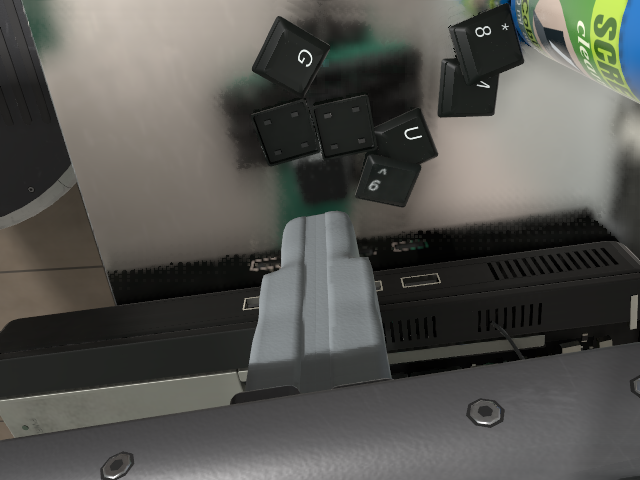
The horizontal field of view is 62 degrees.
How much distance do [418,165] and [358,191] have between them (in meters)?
0.022

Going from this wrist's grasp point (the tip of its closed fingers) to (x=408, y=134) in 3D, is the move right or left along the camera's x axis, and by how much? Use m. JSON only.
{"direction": "right", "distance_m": 0.028}

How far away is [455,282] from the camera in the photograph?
0.181m

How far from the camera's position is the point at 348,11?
15.5 cm

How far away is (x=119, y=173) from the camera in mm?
179

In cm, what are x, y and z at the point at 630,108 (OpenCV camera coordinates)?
(9.8, -4.2, 16.9)

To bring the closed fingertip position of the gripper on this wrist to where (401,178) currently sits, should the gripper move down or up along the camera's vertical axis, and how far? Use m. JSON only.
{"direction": "up", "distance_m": 0.021}

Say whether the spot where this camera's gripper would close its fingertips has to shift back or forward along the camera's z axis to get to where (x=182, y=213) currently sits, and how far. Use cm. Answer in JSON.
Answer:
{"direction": "forward", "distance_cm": 2.2}

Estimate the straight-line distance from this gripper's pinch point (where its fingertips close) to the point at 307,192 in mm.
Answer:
25

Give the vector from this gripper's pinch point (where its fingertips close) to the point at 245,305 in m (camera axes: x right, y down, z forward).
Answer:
(-0.027, 0.023, 0.025)

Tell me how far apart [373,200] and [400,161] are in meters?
0.017

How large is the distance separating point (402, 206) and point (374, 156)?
0.074 ft

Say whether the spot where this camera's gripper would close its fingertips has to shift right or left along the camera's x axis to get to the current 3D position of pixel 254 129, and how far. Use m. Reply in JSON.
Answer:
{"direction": "left", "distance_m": 0.022}

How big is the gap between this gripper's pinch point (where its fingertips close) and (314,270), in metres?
0.033

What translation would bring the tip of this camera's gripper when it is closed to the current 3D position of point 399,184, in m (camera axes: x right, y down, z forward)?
(0.026, -0.019, 0.011)

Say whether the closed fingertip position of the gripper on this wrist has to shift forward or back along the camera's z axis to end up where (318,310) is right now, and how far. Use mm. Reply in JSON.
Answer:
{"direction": "back", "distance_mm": 47}

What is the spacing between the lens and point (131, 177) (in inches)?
7.08

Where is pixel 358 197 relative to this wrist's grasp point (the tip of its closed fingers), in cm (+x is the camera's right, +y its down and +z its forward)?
(1.2, -1.5, 1.7)

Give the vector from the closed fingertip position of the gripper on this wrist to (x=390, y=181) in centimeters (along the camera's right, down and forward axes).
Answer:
(2.3, -2.0, 1.0)

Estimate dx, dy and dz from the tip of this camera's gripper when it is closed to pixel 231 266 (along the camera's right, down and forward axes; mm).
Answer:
(-34, 9, 32)
